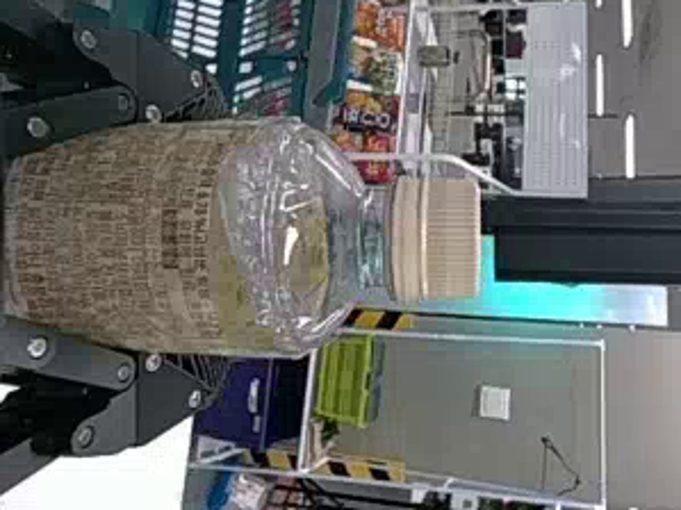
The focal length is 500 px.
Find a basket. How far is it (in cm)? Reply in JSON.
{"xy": [351, 367], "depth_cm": 193.7}
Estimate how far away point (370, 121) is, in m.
1.63
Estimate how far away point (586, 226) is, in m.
1.45
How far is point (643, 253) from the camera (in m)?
1.46
